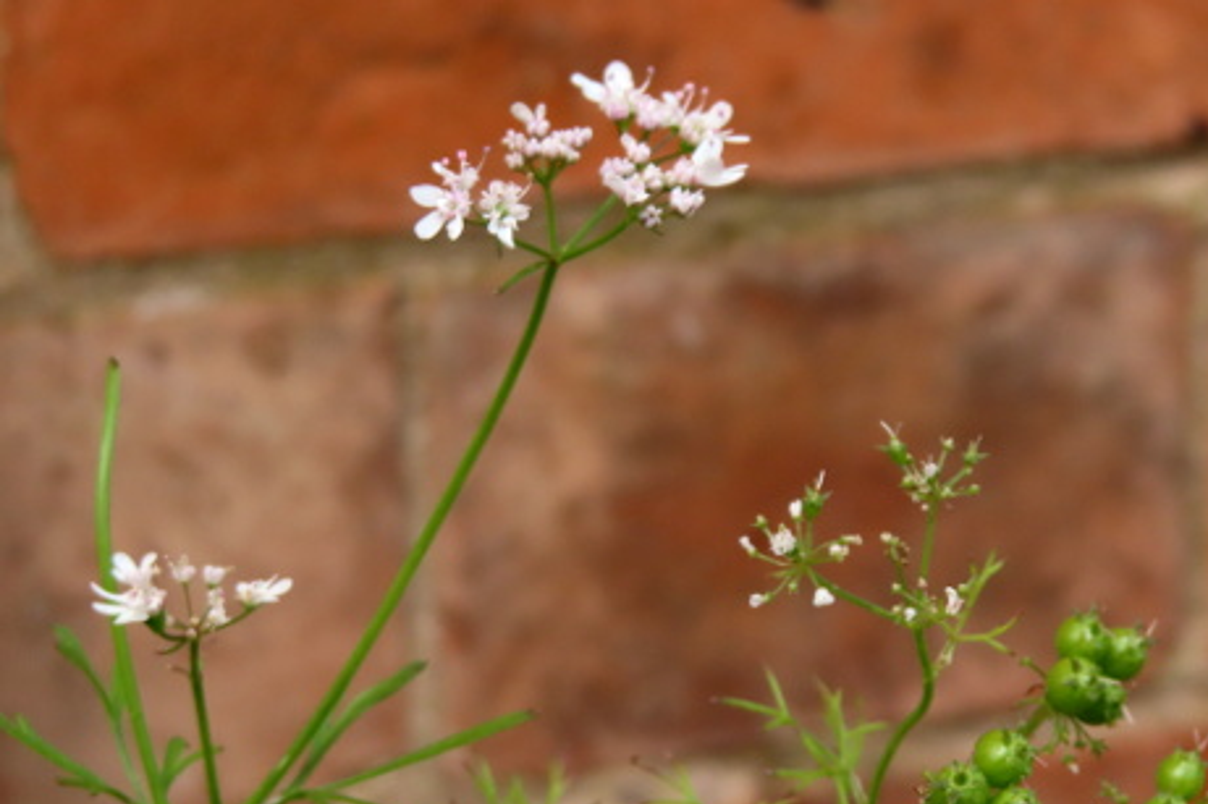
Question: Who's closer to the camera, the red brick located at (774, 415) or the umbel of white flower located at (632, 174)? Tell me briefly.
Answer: The nearer one is the umbel of white flower.

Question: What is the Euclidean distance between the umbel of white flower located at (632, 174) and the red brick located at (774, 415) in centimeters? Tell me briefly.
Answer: That's roughly 22.3 cm.

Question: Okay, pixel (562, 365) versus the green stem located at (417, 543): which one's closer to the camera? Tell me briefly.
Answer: The green stem located at (417, 543), I think.

